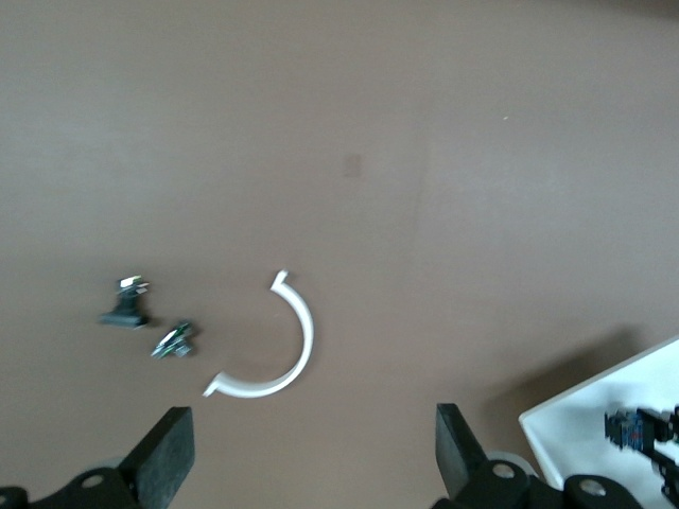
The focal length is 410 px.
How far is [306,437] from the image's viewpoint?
58.0cm

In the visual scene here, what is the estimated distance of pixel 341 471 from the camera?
1.925 ft

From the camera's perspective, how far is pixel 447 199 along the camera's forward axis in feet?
1.82

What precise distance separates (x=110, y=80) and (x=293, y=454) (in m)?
0.56

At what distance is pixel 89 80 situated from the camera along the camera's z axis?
520 millimetres

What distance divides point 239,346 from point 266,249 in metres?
0.14

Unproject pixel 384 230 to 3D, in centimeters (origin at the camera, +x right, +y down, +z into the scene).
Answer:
(5.6, -3.8, 55.5)

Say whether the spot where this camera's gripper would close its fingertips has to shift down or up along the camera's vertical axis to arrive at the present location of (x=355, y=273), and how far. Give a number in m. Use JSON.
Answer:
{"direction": "up", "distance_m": 0.043}

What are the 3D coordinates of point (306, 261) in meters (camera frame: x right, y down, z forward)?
(-0.049, 0.003, 0.555)

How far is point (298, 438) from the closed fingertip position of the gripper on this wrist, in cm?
46.0

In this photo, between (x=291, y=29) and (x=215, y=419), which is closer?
(x=291, y=29)

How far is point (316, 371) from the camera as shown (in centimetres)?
57.0

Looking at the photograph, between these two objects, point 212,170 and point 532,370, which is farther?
point 532,370

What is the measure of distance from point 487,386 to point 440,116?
38.1 centimetres

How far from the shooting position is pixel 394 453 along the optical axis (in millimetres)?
587

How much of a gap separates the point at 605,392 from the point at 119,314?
0.62m

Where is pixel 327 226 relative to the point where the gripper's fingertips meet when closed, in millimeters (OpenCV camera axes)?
(-10, -106, 387)

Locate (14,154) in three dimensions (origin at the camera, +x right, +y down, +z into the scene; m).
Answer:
(-0.423, -0.135, 0.525)

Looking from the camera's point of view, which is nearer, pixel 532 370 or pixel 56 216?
pixel 56 216

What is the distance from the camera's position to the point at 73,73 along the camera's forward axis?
51.9cm

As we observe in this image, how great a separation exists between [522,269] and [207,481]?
1.756 ft

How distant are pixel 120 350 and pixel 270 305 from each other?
0.699 ft

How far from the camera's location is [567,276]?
571 mm

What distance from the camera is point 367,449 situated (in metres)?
0.58

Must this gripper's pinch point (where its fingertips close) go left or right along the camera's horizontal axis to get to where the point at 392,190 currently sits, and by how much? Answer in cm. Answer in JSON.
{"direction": "right", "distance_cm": 7.6}
